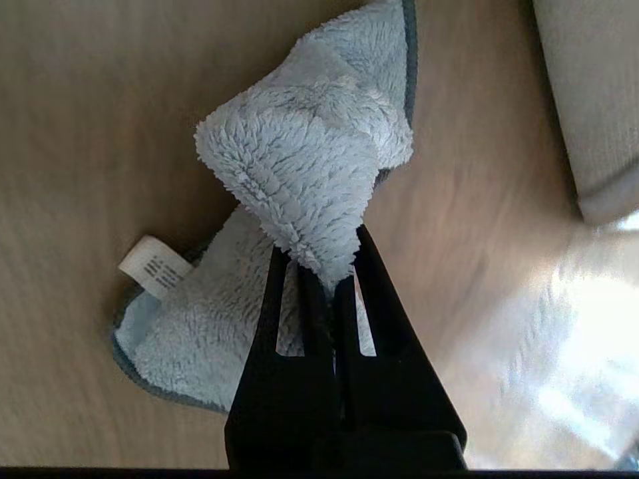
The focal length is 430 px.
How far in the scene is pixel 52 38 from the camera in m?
0.13

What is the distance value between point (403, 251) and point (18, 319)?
0.706 feet

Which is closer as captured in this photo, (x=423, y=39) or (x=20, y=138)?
(x=20, y=138)

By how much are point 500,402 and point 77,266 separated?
476mm

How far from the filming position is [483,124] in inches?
11.12

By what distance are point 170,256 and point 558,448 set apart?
30.37 inches

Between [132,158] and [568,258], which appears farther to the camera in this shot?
[568,258]

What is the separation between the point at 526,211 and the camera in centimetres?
35.6

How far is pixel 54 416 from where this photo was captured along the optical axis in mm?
184

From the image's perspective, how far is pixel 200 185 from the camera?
0.18 meters

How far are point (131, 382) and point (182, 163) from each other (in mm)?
110

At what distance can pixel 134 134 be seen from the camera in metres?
0.16

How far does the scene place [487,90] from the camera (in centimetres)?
27.2

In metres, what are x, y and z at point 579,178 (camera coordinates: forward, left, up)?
(0.350, -0.200, 0.047)

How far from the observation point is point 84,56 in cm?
14.0

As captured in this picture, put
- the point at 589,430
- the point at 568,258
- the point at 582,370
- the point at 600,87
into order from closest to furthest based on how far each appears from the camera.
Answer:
the point at 600,87 → the point at 568,258 → the point at 582,370 → the point at 589,430

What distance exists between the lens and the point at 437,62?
9.42 inches

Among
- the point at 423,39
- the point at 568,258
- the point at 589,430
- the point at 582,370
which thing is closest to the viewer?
the point at 423,39

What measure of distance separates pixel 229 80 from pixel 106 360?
135mm

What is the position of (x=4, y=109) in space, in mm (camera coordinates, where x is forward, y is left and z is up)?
(132, 102, 42)

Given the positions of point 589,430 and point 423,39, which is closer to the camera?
point 423,39

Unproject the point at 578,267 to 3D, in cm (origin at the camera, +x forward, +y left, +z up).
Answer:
(46.2, -26.3, -2.9)

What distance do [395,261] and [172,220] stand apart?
154 millimetres
